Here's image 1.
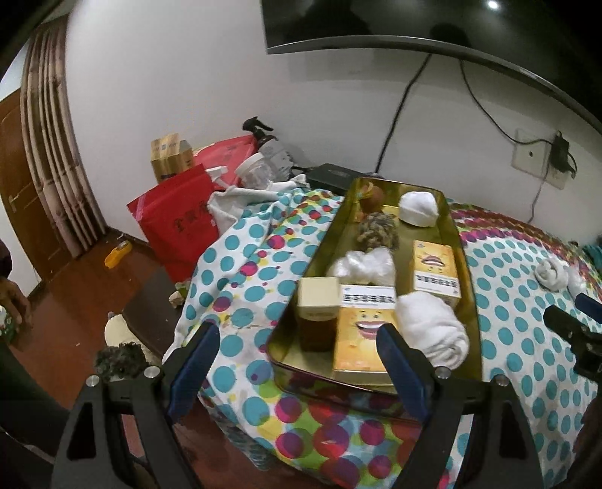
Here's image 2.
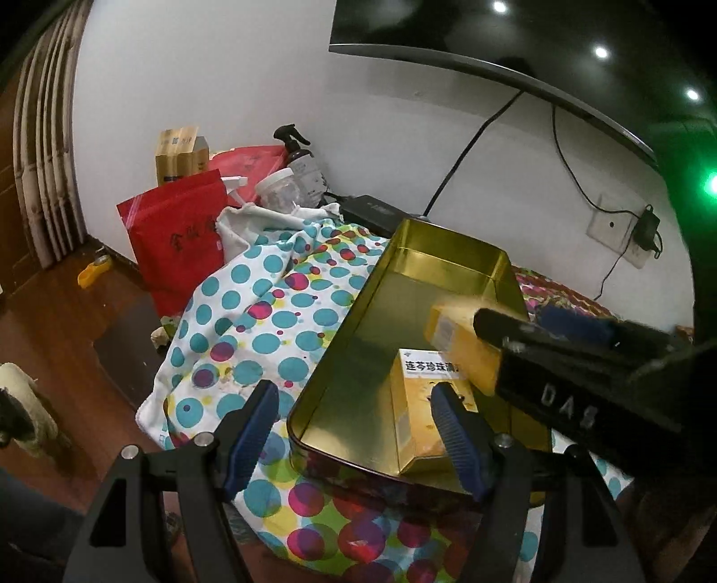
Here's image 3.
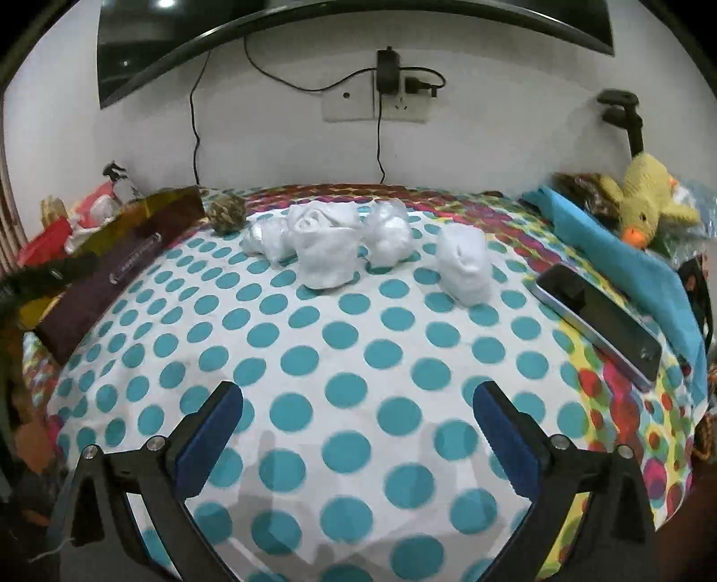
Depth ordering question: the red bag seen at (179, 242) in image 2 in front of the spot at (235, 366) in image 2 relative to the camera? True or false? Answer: False
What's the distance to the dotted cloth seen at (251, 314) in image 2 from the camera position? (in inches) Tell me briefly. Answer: About 9.9in from the camera.
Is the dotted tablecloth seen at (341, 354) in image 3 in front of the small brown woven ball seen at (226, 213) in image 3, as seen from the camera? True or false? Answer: True
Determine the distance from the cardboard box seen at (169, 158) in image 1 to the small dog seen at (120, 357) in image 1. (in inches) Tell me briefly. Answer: Just about 17.1in.
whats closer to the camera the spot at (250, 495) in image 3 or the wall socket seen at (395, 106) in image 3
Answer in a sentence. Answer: It looks like the spot at (250, 495) in image 3 is nearer.
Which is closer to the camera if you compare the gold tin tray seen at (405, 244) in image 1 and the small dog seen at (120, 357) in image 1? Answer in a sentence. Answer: The gold tin tray is closer.
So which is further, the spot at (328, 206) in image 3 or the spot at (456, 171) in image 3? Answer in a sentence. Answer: The spot at (456, 171) in image 3 is the farther one.
